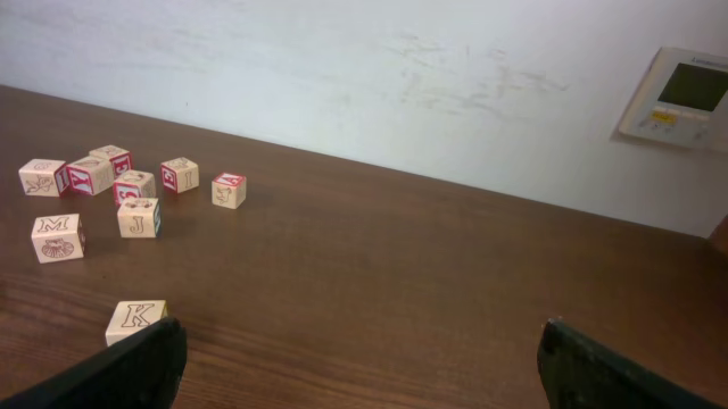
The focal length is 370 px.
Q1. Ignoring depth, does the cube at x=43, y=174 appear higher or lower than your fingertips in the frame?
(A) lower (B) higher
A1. (B)

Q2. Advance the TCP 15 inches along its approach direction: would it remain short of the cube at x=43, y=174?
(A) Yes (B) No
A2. (B)

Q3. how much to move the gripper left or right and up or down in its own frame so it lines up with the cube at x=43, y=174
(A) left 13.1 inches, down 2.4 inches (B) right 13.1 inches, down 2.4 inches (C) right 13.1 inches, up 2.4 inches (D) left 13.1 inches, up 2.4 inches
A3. (A)

